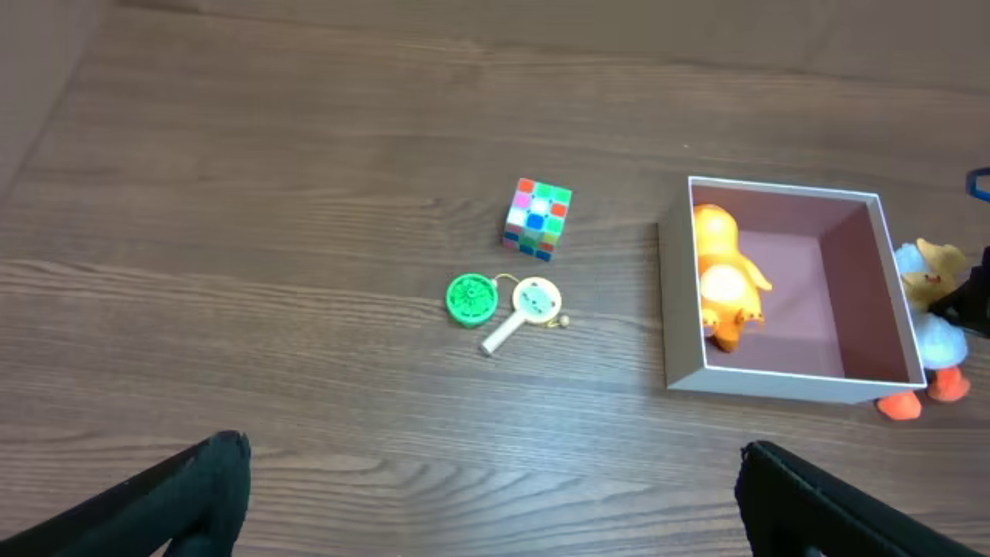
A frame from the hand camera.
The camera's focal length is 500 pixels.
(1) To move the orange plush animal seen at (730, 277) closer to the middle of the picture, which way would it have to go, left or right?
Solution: left
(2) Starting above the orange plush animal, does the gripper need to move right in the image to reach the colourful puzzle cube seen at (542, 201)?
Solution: no
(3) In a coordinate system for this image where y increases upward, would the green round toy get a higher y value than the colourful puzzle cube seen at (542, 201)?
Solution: no
